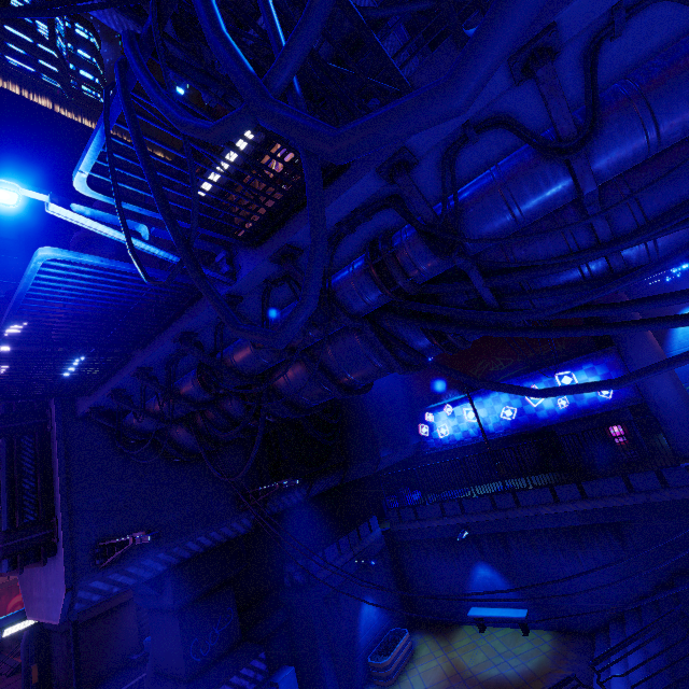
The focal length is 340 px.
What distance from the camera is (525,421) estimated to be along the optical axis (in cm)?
2030

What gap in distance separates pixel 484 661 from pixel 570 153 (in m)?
17.4

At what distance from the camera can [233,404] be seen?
28.9 ft

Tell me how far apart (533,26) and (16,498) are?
13.0m

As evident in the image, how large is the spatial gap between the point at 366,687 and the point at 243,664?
5.85 metres

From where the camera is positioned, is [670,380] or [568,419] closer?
[670,380]

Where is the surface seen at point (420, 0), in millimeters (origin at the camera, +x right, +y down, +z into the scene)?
(635, -2878, 2883)

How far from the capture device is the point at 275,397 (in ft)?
25.5

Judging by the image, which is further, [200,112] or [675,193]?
[675,193]

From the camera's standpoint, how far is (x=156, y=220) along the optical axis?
2003cm

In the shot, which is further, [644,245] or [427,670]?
[427,670]

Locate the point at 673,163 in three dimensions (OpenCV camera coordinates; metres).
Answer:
(3.78, -2.08, 3.96)

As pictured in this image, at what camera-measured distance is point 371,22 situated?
4.22 m

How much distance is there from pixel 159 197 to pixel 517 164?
3886 mm

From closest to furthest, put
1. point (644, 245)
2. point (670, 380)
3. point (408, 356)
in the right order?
point (644, 245)
point (408, 356)
point (670, 380)

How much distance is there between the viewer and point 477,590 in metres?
15.5

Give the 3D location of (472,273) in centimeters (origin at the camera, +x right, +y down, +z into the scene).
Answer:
(182, -101, 492)

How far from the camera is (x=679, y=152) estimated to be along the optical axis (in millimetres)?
3930

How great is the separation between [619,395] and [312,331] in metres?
19.0

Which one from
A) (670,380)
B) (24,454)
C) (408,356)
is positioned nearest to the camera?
(408,356)

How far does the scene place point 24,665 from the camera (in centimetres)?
2222

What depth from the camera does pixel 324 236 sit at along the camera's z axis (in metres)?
1.41

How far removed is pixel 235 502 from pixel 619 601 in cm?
1438
